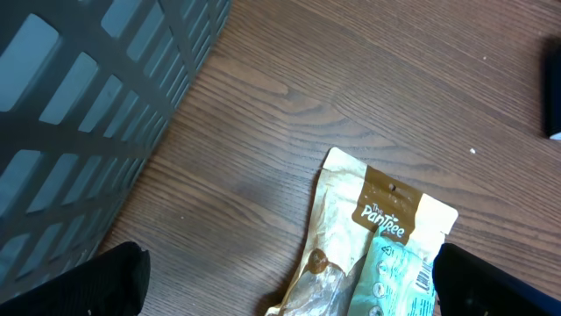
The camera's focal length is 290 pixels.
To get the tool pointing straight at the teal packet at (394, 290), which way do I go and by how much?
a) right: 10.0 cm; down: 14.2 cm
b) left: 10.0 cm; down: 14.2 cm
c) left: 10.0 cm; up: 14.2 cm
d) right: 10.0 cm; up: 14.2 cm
a
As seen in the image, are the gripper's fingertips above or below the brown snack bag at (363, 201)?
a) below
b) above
a
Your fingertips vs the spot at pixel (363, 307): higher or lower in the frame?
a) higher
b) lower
a
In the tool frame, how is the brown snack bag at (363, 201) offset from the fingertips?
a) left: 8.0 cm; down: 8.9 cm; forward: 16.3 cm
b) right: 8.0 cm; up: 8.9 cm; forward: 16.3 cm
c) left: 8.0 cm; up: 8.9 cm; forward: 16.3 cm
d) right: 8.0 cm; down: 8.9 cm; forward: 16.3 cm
d
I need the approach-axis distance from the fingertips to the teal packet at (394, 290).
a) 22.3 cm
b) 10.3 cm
b
